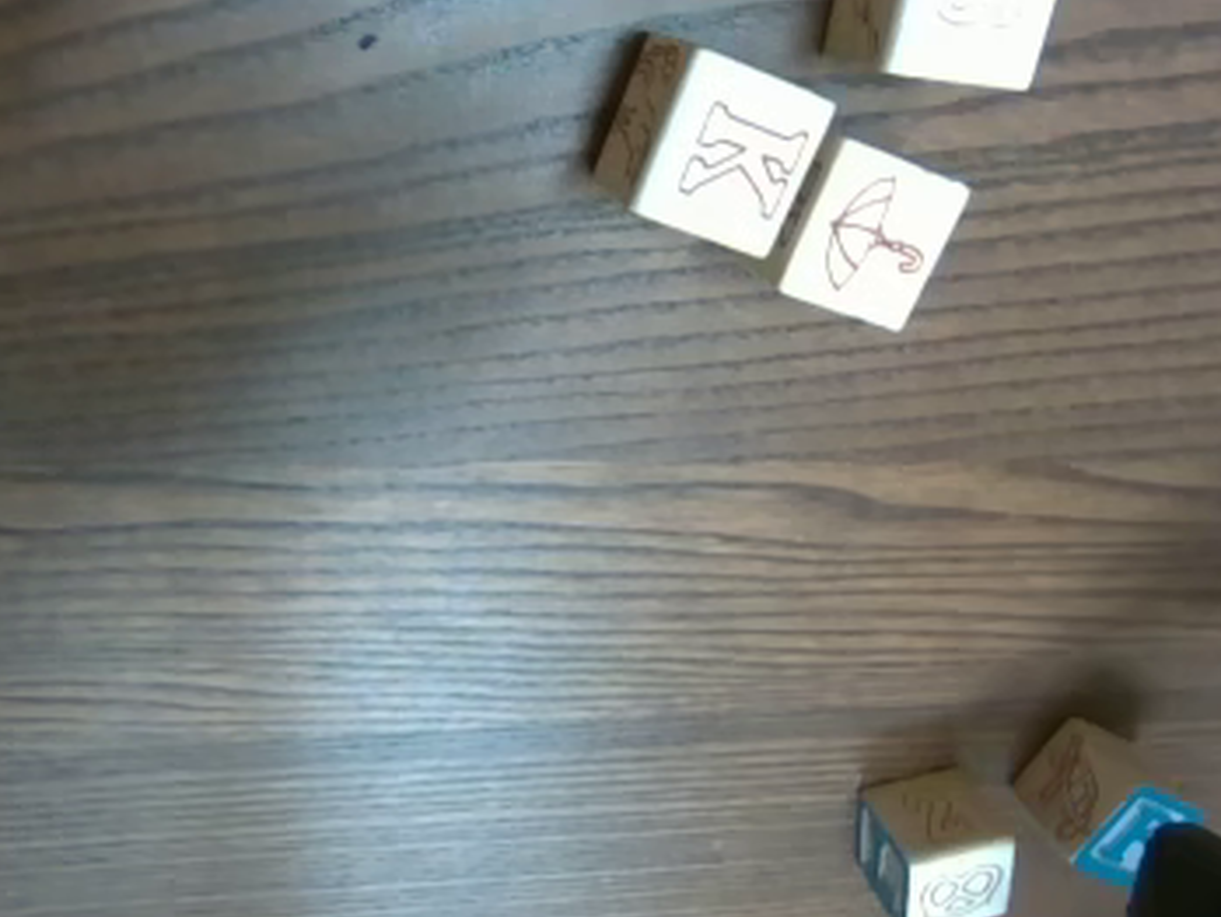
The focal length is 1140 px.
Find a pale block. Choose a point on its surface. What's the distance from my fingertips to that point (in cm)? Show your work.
Where the fingertips would meet: at (506, 884), depth ≈ 9.5 cm
Pale block: at (708, 152), depth ≈ 20.0 cm
Forward = object depth − fingertip depth = 20.0 − 9.5 = 10.5 cm
Right of the fingertips ≈ 3.5 cm
Down from the fingertips ≈ -9.2 cm
Total distance = √(forward² + right² + down²) = √(10.5² + 3.5² + (-9.2)²) = 14.4 cm
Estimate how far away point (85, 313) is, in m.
0.221
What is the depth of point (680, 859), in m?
0.319
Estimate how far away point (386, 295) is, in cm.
23.1
